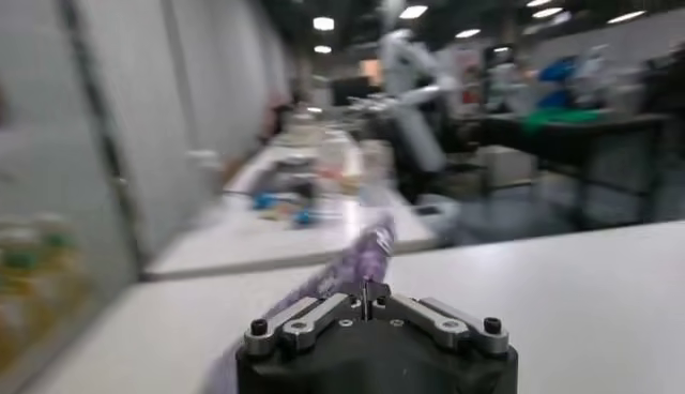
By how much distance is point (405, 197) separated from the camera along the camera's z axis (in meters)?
2.615

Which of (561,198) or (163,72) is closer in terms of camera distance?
(163,72)

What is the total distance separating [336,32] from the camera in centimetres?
669.5

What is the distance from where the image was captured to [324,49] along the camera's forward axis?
681.5 centimetres

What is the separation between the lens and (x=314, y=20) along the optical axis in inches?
262.51

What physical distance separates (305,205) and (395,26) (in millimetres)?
1562

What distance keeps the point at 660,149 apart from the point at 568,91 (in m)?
4.483

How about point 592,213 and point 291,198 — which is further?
point 592,213

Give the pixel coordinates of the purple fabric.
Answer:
[361,252]

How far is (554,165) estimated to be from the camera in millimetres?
2919

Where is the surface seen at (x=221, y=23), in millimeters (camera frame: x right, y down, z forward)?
(-1334, -1964, 3839)

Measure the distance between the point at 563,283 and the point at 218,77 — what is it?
3.738 metres

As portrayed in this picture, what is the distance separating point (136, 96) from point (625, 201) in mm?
3676

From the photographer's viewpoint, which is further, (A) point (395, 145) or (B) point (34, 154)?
(A) point (395, 145)

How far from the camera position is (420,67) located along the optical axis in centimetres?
202.6

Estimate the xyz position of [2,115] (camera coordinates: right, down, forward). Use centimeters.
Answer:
(-59.2, -15.2, 61.0)

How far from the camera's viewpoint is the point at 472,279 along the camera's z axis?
0.568 metres

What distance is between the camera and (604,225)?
8.211 feet
